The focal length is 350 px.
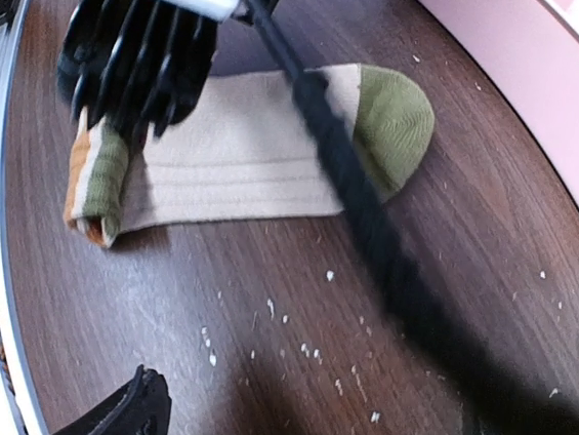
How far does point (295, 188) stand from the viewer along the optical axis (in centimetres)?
16.9

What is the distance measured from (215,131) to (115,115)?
11.3 cm

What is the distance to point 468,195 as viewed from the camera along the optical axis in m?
0.17

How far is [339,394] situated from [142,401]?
87 mm

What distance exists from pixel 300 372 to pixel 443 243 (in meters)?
0.09

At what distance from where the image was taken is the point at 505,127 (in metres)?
0.19

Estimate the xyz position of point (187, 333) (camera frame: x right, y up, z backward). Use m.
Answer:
(-0.047, -0.053, -0.147)

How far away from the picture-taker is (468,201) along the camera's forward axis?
0.563ft

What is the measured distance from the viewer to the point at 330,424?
133mm

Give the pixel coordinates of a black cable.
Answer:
(356,198)

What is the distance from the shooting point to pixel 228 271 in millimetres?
158

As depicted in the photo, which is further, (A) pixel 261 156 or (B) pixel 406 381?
(A) pixel 261 156

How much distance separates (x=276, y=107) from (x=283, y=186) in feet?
0.14

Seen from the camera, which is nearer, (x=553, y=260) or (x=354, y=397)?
(x=354, y=397)

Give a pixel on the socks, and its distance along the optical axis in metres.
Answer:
(243, 153), 0.174 metres

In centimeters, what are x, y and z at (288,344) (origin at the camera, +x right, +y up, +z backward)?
(-0.1, -5.6, -14.6)

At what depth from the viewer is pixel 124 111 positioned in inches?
2.56

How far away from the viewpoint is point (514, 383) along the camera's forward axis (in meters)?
0.14

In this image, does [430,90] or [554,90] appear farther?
[430,90]
